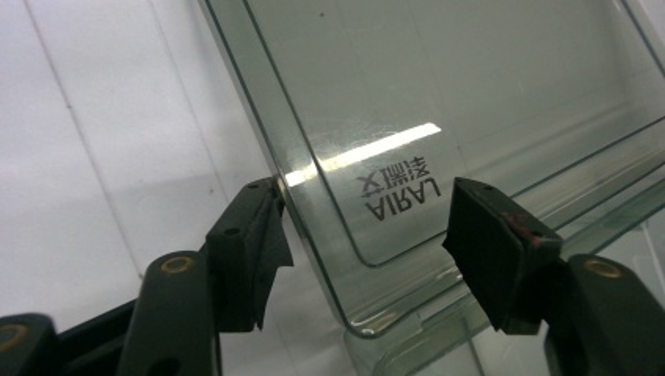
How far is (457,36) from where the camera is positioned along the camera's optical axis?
0.142 meters

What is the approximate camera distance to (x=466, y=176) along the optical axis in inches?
5.44

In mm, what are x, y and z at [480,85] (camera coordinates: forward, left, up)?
(144, -63, 44)

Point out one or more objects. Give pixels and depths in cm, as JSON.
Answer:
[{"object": "lid", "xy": [438, 101], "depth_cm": 13.6}]

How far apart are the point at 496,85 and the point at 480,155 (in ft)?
0.109

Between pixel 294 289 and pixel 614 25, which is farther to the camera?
pixel 614 25

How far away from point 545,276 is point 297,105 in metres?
0.086

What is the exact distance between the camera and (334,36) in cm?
12.3

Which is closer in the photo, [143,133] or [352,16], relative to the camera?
[143,133]

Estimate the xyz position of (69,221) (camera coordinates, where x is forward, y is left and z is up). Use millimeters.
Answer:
(93, 72, -9)

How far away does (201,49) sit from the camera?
0.353 ft

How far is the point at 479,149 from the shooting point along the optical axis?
141 mm

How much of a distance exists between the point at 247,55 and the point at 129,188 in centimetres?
5.5

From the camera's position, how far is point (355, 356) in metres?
0.116

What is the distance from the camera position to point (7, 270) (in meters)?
0.088

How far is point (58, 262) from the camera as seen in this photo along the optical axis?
0.299ft

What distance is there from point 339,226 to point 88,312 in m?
0.077

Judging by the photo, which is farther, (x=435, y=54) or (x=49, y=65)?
(x=435, y=54)
